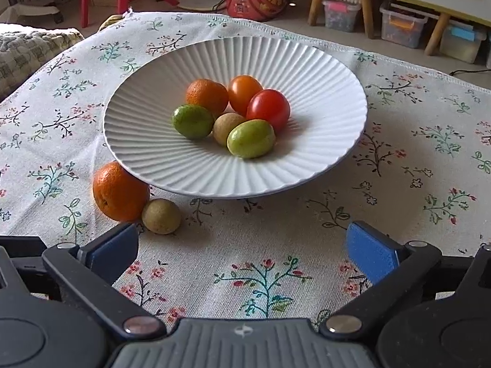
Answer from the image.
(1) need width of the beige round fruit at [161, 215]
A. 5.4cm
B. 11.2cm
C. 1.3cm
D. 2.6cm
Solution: D. 2.6cm
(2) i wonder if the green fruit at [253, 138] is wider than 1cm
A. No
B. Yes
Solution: B. Yes
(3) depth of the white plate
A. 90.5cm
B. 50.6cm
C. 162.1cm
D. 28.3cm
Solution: D. 28.3cm
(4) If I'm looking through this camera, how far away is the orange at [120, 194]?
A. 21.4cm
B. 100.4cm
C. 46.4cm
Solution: A. 21.4cm
